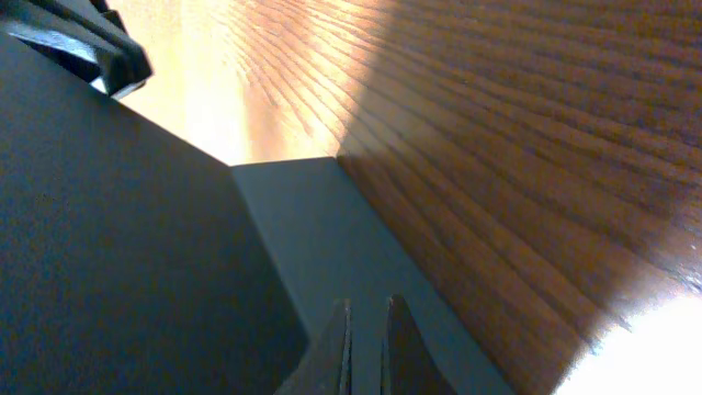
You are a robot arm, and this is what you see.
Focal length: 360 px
1. quick check: point (359, 83) or point (170, 37) closer to cam?
(A) point (359, 83)
(B) point (170, 37)
A
2. Say how far point (316, 29) is from point (170, 37).
(A) 13.9 inches
(B) 26.7 inches
(C) 7.3 inches
(D) 3.8 inches
B
3. how about point (441, 68), is it farther than 5 inches from the camera
(A) Yes
(B) No
A
4. Camera distance of point (663, 94)?
(A) 4.3 inches
(B) 3.0 inches
A
5. Estimate the camera's range to point (316, 29).
(A) 11.1 inches
(B) 19.0 inches
A
